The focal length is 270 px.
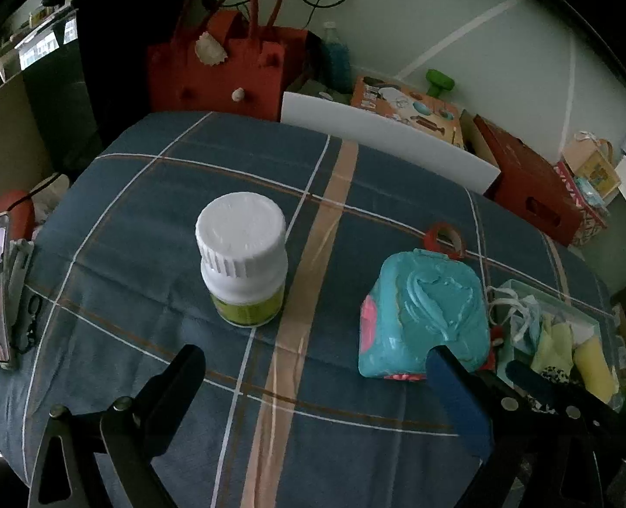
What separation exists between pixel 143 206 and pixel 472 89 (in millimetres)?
763

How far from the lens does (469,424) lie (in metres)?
0.063

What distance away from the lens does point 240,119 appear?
369mm

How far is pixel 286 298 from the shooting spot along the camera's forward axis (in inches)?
8.86

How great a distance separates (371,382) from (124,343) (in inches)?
8.24

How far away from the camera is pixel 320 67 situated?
51.8 centimetres

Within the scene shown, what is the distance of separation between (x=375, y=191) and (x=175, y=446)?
13.28 inches

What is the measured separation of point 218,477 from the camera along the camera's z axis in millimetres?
134

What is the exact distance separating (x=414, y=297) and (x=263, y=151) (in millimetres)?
269

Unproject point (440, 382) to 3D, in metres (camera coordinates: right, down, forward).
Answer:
(0.051, 0.051, 0.089)

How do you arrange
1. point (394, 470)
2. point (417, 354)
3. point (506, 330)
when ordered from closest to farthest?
point (417, 354) < point (394, 470) < point (506, 330)

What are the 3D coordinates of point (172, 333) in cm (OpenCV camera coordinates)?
(-11.5, 6.3, 18.9)

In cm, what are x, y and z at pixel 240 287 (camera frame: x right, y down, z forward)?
(-4.1, 1.9, 14.9)

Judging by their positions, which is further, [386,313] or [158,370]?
[158,370]

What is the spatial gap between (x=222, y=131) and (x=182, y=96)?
0.183 meters

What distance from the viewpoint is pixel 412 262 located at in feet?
0.540

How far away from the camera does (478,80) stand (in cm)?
48.6

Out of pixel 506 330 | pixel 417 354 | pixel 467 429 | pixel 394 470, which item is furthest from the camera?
pixel 506 330

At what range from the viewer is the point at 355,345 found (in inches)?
8.34

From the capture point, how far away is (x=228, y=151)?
31.5 centimetres

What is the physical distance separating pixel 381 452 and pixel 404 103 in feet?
1.827

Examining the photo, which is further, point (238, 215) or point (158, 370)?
point (158, 370)

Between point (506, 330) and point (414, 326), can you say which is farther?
point (506, 330)
